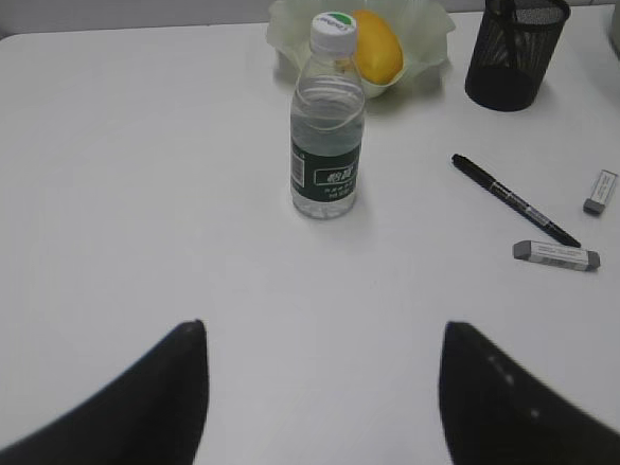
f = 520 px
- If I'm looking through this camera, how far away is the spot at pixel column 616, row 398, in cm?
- roughly 36 cm
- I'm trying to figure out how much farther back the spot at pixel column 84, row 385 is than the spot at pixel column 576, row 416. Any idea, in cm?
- roughly 28 cm
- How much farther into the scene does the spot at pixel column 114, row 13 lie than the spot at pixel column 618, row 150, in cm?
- roughly 11 cm
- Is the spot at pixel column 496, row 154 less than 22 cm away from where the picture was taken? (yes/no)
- no
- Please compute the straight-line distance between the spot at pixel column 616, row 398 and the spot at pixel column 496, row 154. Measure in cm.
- roughly 25 cm
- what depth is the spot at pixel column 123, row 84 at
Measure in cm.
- roughly 58 cm
